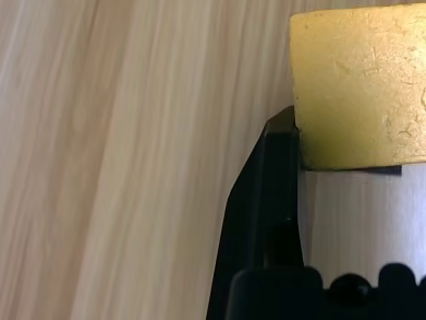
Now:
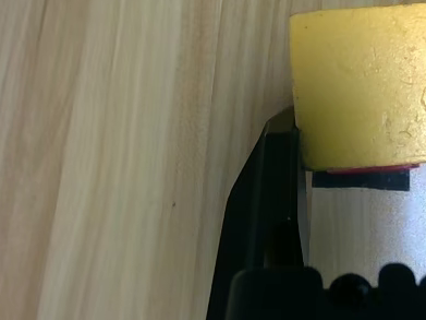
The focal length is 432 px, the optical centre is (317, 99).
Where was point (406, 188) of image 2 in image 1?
[399, 172]
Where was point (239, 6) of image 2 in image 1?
[259, 14]
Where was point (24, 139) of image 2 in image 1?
[73, 123]
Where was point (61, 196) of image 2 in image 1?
[102, 172]
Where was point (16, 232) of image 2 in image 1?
[64, 201]
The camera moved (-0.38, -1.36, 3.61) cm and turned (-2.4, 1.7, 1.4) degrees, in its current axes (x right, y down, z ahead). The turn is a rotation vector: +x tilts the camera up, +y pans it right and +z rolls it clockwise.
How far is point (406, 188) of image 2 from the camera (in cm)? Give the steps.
Same point in image 1: (399, 172)
Lens distortion: small
Corrected for the turn = (399, 172) rotated by (2.4, -1.7, -1.4) degrees = (387, 151)
Parallax in y = 151 - 188 = -37 px
Pixels from centre = 151 - 99 = 52 px
Depth = (focal length · move down - pixels from centre · move ahead) / parallax = (432 · (-1.36) - 52 · 3.61) / (-37) = (-587.52 - 187.72) / (-37) = -775.24 / (-37) = 21.0 cm
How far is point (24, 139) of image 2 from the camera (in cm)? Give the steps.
Same point in image 1: (73, 123)
Lens distortion: small
Corrected for the turn = (73, 123) rotated by (2.4, -1.7, -1.4) degrees = (57, 111)
Parallax in x = 57 - 24 = 33 px
Pixels from centre = 57 - 317 = -260 px
Depth = (focal length · move right - pixels from centre · move ahead) / parallax = (432 · (-0.38) - (-260) · 3.61) / 33 = (-164.16 - (-938.6)) / 33 = 774.44 / 33 = 23.5 cm
